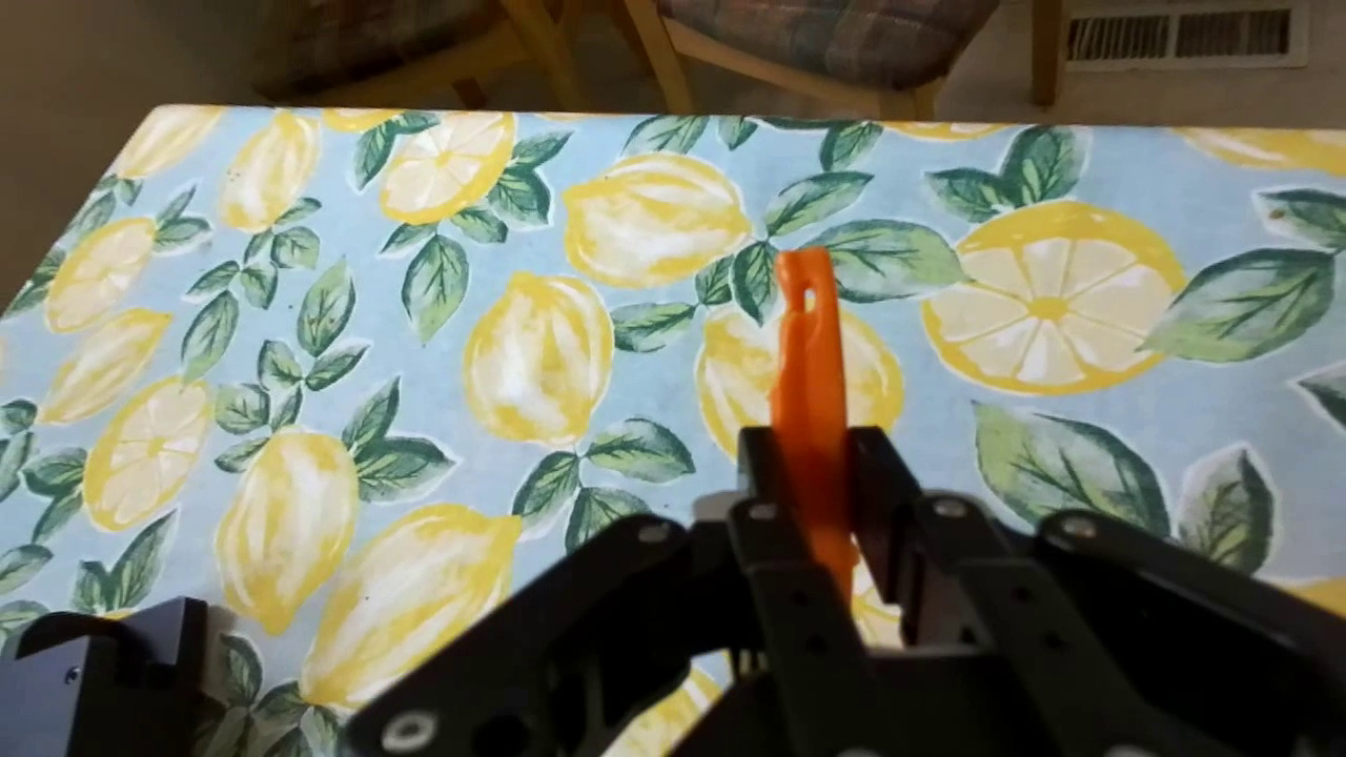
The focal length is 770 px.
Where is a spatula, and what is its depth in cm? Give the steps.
Location: (812, 356)
Opposite edges: (772, 430), (846, 425)
Span in pixels = √((846 - 772)² + (430 - 425)²) = 74 px
True span ≈ 1.6 cm
Distance = focal length × true span / span in pixels = 770 × 1.6 / 74 = 16.6 cm
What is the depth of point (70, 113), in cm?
116.8
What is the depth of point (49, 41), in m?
1.125
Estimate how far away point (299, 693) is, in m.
0.279
